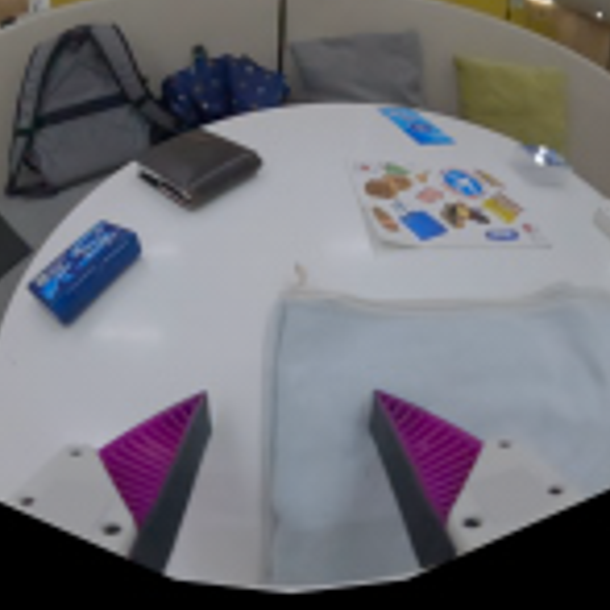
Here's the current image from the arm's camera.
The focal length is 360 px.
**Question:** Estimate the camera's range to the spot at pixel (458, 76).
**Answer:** 93.6 centimeters

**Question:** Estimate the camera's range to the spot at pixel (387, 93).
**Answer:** 89.4 centimeters

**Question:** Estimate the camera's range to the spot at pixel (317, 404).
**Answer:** 21.6 centimeters

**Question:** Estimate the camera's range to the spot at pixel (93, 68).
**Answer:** 67.9 centimeters

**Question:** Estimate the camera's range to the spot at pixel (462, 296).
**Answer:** 27.9 centimeters

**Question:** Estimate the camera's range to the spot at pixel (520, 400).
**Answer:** 20.5 centimeters

